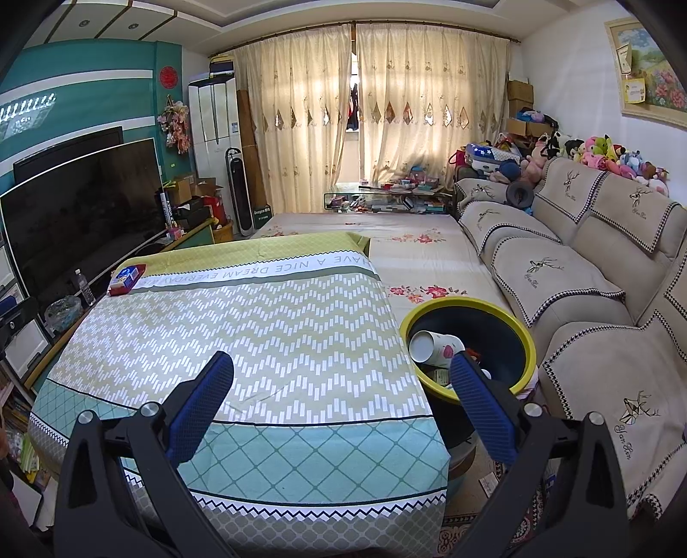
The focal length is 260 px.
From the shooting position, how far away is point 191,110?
6.334 ft

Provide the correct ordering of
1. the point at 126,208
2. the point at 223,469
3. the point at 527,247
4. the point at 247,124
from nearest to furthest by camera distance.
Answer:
the point at 223,469 → the point at 527,247 → the point at 126,208 → the point at 247,124

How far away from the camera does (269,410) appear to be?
0.809 feet

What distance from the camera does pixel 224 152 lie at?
230.2 centimetres

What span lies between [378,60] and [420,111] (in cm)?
71.7

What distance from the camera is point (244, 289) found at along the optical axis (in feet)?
1.458

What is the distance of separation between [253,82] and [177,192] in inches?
63.59

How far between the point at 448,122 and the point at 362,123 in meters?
0.939

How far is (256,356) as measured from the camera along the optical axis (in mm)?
314

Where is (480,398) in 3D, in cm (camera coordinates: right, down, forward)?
(4.9, 4.2, 7.8)

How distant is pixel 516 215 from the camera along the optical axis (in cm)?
146.3

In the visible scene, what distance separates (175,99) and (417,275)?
2.831m

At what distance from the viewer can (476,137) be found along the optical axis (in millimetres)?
2248

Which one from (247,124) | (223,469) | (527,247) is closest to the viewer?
(223,469)

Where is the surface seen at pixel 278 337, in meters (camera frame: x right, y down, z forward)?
(-0.085, 0.076, 0.345)

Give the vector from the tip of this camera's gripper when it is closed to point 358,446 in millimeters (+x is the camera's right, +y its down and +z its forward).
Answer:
(15, 117, 81)

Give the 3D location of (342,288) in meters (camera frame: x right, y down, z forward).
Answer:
(0.002, 0.012, 0.432)

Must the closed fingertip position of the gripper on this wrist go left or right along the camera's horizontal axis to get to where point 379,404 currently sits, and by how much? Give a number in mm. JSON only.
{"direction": "right", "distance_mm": 38}

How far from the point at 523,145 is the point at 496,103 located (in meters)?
0.643

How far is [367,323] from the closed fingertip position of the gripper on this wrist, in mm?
233

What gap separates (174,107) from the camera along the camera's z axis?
1770 millimetres

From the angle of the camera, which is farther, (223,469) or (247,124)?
(247,124)

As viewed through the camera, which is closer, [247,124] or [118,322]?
[118,322]

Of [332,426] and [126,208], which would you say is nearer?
[332,426]

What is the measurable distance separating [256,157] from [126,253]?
1829mm

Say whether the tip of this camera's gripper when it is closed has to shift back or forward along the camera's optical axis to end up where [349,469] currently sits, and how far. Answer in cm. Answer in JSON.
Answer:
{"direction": "forward", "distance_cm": 6.2}

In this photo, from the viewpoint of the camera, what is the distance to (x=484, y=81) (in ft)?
6.099
